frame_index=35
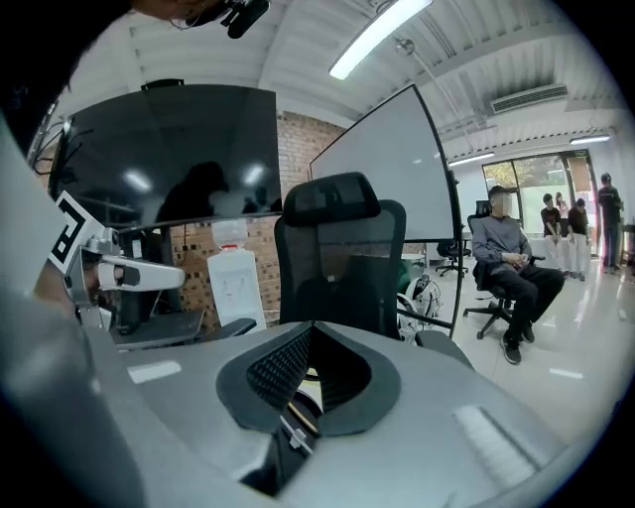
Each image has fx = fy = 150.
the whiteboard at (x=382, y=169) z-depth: 0.748 m
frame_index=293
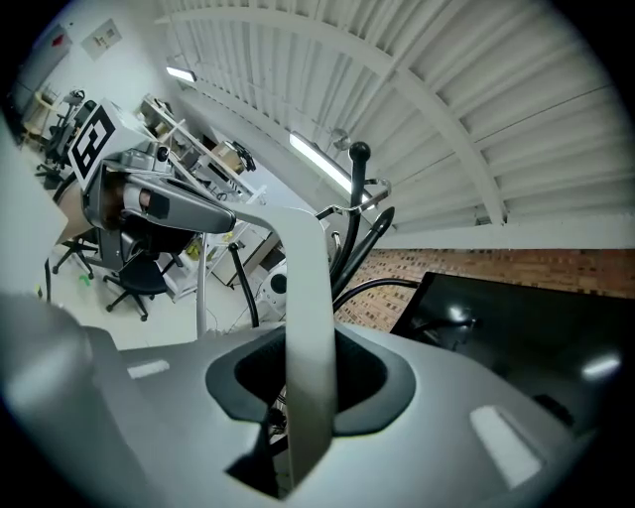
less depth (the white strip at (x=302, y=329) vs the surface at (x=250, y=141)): The white strip at (x=302, y=329)
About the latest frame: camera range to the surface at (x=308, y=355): 0.080 m
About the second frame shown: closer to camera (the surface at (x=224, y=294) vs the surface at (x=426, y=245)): The surface at (x=426, y=245)
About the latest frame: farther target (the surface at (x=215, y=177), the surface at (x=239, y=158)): The surface at (x=215, y=177)
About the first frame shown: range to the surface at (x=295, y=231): 0.550 m
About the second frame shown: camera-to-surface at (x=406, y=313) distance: 0.200 m
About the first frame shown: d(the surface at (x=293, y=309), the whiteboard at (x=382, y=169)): 0.849 m
